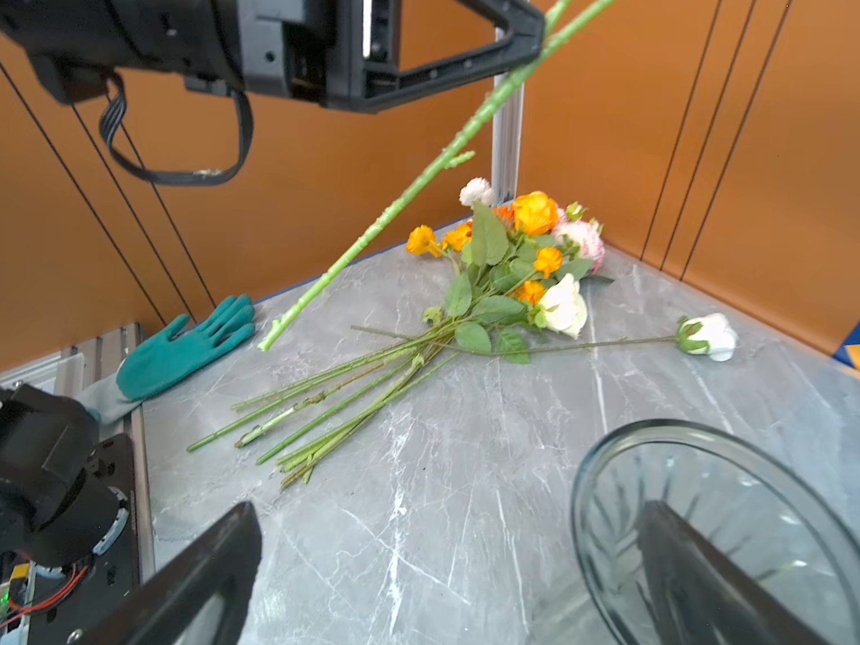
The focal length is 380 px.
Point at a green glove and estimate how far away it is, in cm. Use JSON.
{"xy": [167, 358], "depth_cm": 50.8}
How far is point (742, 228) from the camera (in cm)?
54.2
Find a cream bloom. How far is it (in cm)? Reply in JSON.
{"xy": [561, 306], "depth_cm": 48.8}
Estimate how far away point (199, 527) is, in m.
0.36
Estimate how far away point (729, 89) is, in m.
0.49
